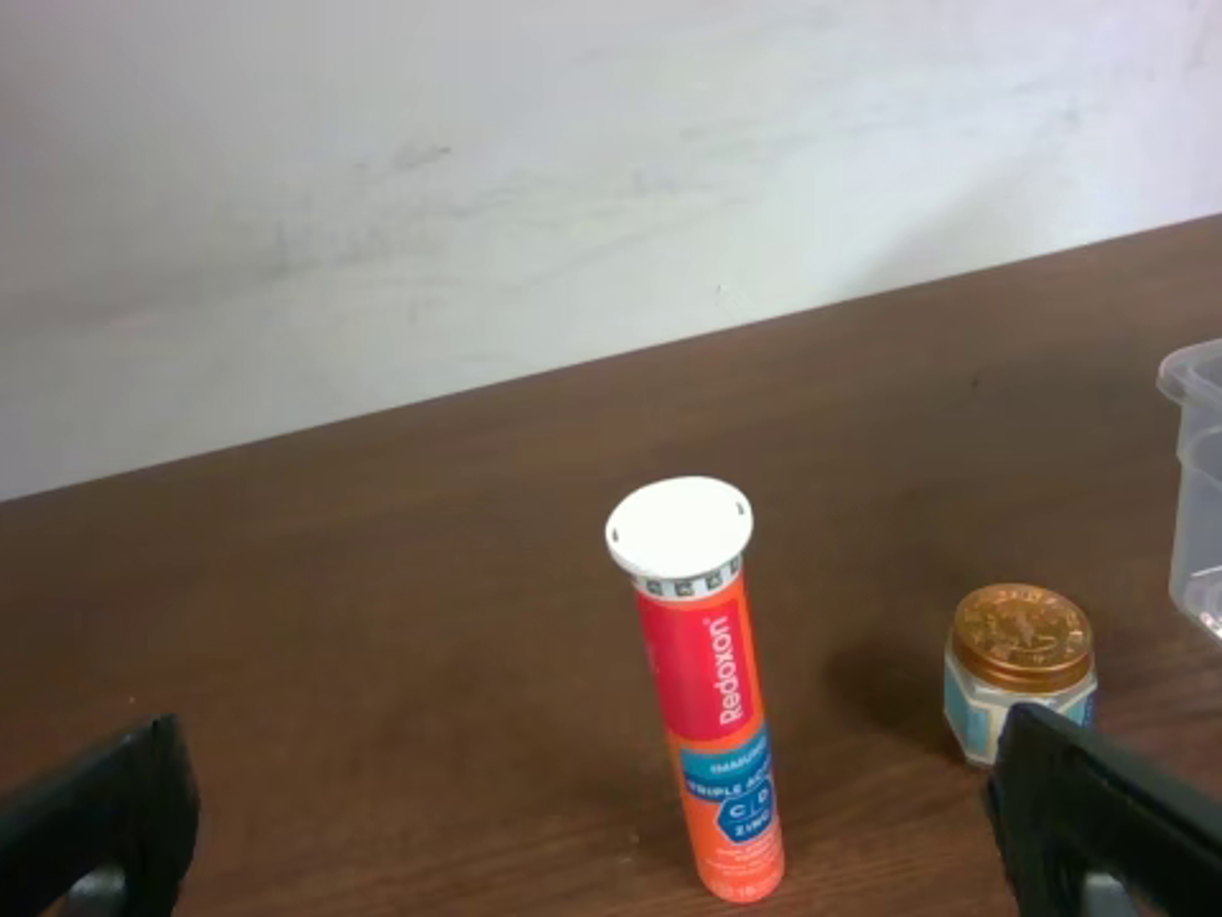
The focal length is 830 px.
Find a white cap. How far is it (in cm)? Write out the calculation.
Location: (681, 523)
Endpoints: (606, 536), (753, 519)
Size in the image = sqrt((753 - 606)^2 + (536 - 519)^2) = 148 px
Physical size ≈ 3.2 cm
Depth = focal length * physical size / size in the image = 830 * 3.2 / 148 = 17.9 cm
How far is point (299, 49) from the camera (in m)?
0.51
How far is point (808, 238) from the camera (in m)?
0.60
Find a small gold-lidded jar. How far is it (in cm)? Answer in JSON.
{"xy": [1019, 658], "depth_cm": 24.0}
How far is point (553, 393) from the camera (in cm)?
59.0
